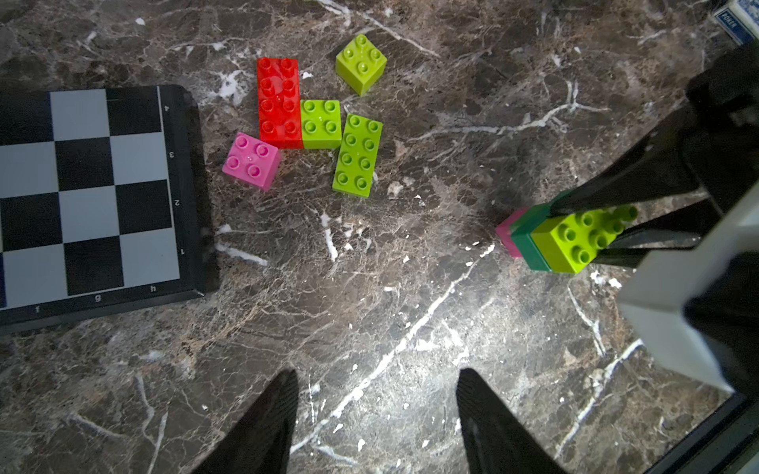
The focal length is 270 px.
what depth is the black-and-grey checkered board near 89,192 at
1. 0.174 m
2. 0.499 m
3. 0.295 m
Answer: 1.
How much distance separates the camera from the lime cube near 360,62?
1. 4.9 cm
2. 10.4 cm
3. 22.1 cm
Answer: 3.
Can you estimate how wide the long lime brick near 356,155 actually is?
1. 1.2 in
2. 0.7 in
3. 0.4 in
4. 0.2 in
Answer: 1.
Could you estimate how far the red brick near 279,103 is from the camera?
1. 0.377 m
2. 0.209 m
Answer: 2.
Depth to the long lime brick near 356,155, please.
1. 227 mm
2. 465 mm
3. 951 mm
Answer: 1.
